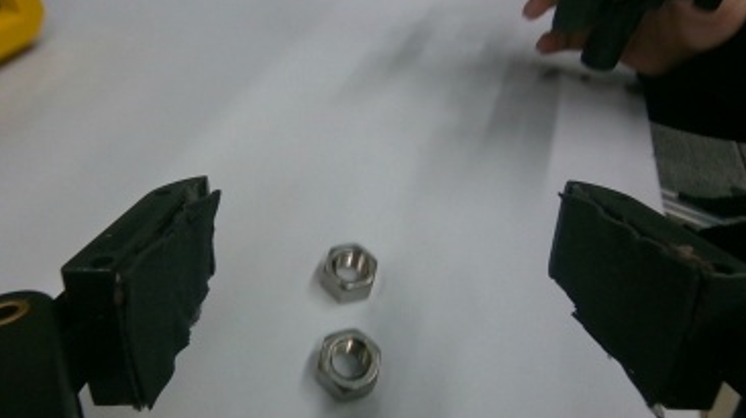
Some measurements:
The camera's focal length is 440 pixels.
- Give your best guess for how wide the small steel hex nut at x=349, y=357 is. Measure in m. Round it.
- 0.02 metres
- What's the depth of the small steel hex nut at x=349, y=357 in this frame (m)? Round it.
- 0.16 metres
